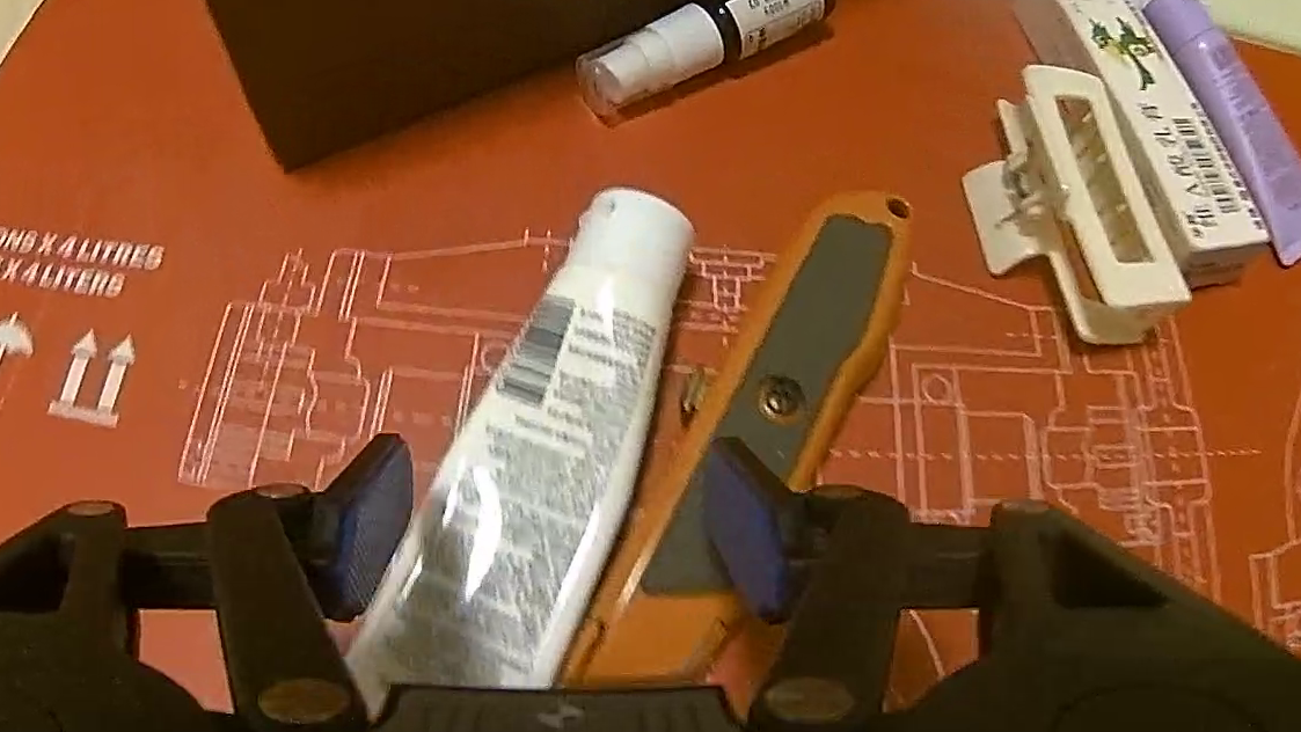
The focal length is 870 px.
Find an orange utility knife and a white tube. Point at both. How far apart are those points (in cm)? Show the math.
Orange utility knife: pixel (825, 343), depth ≈ 19.4 cm
White tube: pixel (570, 354), depth ≈ 19.1 cm
Gap in the image plane ≈ 5.9 cm
Depth gap = 19.4 − 19.1 = 0.3 cm
Straight-line distance = √(gap in the image plane² + depth gap²) = √(5.9² + 0.3²) = 5.9 cm
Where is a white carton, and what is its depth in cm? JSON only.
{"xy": [1149, 111], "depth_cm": 22.6}
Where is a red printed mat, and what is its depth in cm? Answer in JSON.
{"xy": [234, 158], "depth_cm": 25.1}
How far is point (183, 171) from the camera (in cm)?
24.9
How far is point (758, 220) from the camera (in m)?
0.236
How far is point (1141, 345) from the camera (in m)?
0.210
